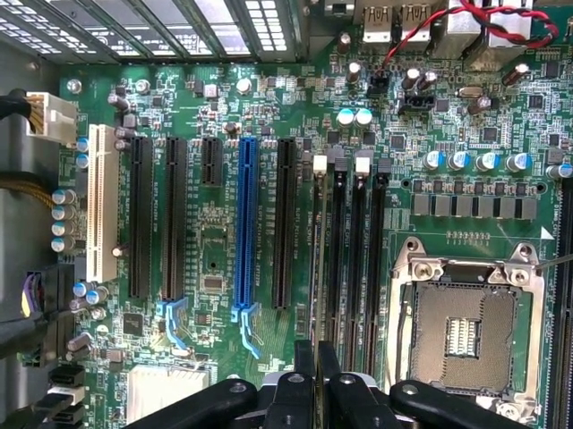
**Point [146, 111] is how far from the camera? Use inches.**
It's about 7.9 in away.

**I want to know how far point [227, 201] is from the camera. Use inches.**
Its depth is about 7.8 in.

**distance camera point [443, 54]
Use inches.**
6.9 in or so.

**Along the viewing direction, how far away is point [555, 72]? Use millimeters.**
Roughly 174 mm.

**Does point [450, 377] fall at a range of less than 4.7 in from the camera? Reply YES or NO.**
NO

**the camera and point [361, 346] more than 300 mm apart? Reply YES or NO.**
NO

